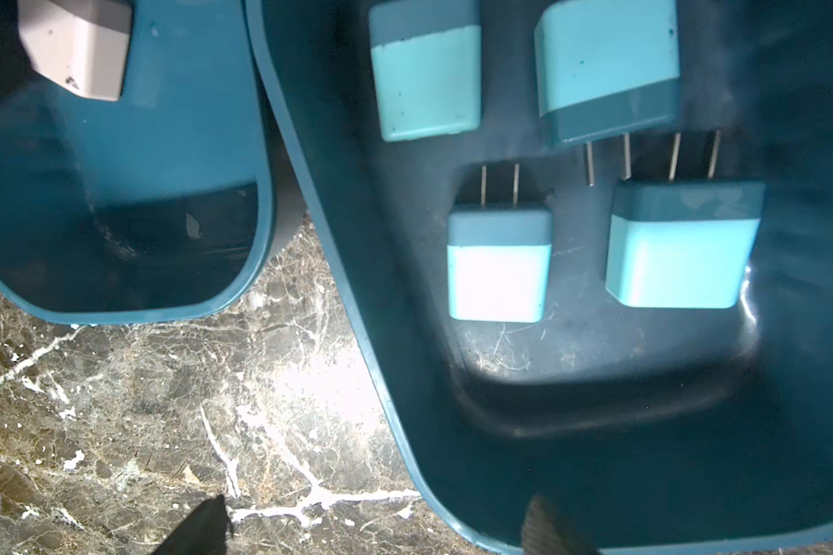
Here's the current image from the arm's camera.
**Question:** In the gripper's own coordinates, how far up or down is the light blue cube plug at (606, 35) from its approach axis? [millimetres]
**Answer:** Up by 103 millimetres.

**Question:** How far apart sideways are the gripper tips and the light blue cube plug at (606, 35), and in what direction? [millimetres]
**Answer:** Right by 80 millimetres.

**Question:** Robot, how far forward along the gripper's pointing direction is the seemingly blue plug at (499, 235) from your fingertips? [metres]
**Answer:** 0.090 metres.

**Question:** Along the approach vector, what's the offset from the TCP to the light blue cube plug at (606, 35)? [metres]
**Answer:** 0.094 metres.

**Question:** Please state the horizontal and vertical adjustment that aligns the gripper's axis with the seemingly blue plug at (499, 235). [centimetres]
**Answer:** Right by 5.2 centimetres, up by 3.7 centimetres.

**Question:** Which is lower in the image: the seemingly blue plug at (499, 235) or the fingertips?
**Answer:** The fingertips.

